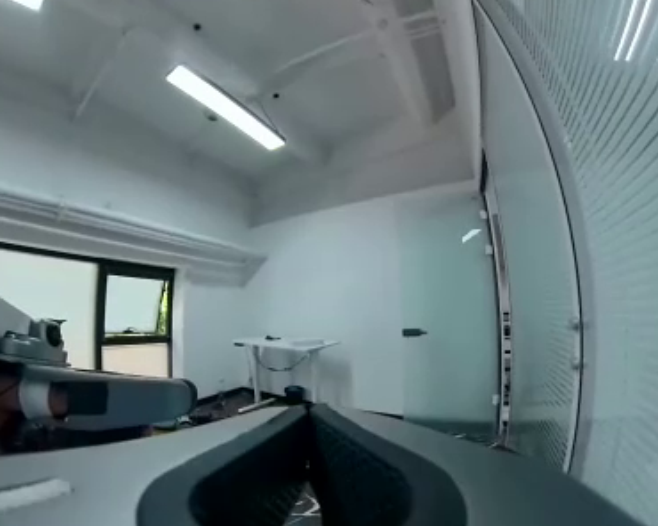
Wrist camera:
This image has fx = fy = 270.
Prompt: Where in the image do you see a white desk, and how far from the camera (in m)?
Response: (287, 345), 2.56 m

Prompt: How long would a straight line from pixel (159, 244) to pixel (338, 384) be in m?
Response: 2.67 m

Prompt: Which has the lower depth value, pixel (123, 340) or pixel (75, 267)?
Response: pixel (75, 267)

